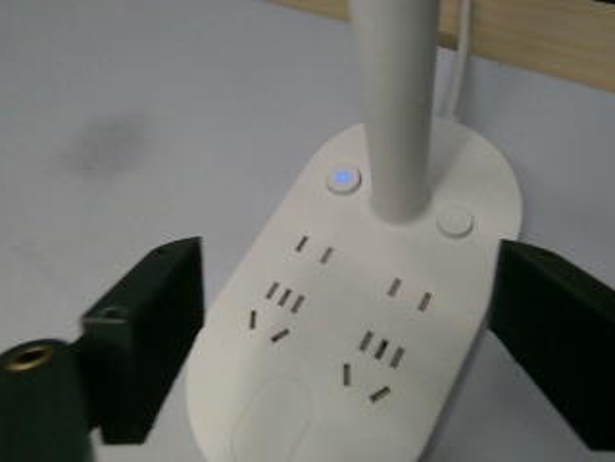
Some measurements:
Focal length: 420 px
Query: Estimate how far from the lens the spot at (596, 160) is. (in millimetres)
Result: 203 mm
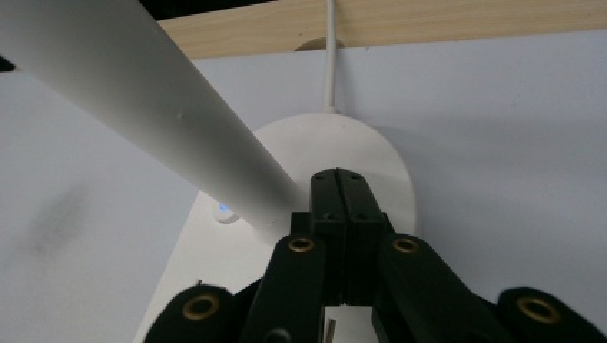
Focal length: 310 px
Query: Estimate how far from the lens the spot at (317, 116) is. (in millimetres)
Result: 146 mm
